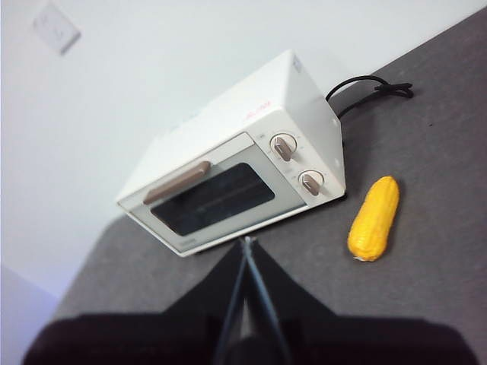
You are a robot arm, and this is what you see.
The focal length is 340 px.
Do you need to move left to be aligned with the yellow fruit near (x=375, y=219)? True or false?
False
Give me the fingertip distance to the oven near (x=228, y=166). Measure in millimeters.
Approx. 385 millimeters
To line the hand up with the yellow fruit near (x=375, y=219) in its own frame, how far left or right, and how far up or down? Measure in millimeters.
Right: 161 millimeters, down: 131 millimeters
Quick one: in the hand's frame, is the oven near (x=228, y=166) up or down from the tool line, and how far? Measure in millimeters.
Down: 93 millimeters
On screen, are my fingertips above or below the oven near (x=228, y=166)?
Below
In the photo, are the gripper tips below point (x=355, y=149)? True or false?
True
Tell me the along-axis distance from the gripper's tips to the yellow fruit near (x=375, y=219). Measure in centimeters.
Approx. 27.6 centimeters
